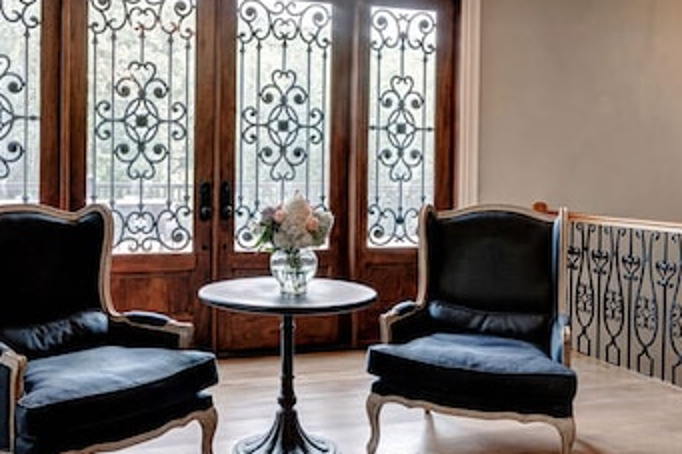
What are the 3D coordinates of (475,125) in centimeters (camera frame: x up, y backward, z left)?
(67, -546, -88)

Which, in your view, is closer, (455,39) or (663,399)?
(663,399)

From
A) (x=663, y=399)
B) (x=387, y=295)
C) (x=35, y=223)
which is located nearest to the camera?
(x=35, y=223)

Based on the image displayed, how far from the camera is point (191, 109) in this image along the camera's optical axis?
15.9 feet

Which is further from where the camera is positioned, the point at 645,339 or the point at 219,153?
the point at 645,339

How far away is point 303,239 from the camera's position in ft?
10.8

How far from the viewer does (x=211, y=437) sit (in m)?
3.17

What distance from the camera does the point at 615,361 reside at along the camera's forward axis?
5.92 m

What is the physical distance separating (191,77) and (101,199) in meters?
0.89

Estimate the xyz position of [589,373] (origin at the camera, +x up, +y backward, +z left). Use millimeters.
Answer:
(-843, -4921, -1437)

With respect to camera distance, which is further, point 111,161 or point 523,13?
point 523,13

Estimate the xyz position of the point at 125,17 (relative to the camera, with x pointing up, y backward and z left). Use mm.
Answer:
(1211, -4681, 1245)

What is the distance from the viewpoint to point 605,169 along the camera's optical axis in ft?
19.4

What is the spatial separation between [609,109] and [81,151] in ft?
11.9

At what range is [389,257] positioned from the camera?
5374 millimetres

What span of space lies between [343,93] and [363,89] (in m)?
0.13

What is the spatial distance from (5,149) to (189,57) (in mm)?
1165

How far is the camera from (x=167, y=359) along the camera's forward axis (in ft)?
10.2

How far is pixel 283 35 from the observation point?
505 cm

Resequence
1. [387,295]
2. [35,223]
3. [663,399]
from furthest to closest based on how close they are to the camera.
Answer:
[387,295]
[663,399]
[35,223]

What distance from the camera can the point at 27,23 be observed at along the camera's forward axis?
14.6 feet

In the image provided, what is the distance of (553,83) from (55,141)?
3298mm

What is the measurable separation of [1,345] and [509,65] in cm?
389
